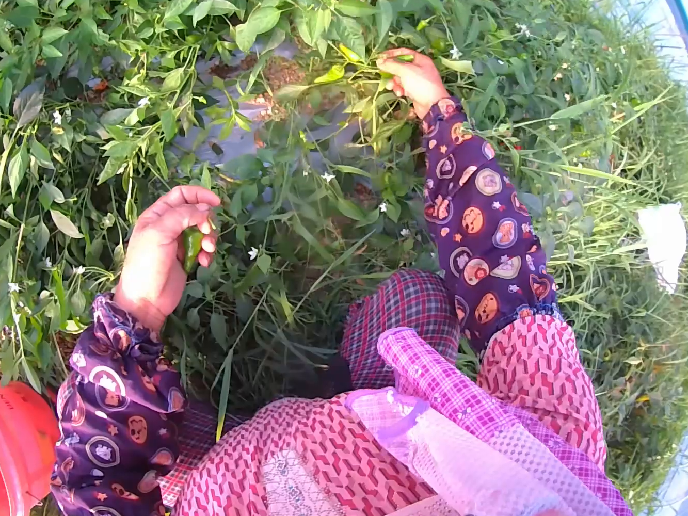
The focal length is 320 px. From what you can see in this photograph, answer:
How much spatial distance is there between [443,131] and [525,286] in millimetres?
210

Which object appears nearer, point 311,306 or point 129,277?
point 129,277

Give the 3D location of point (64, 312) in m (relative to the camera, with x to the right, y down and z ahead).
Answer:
(-0.370, 0.077, 0.296)

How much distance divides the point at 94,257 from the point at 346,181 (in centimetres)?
48.3

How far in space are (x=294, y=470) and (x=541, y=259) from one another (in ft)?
1.057

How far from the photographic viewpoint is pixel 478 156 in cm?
35.6

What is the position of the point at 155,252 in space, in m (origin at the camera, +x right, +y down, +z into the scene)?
(-0.157, -0.004, 0.233)

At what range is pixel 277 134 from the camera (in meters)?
0.573

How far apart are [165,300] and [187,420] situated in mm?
199

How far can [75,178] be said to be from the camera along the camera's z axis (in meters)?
0.352

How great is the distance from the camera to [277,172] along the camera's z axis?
456 mm

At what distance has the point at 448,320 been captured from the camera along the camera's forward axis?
13.55 inches

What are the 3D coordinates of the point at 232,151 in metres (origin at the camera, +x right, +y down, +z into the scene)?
(-0.206, -0.201, 0.547)

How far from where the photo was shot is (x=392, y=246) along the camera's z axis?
62.1 cm

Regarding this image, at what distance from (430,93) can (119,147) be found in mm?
423

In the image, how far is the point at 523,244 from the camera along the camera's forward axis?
0.309 meters

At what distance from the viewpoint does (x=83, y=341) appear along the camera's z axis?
0.203m

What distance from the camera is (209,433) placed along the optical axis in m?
0.354

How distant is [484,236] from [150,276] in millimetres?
343
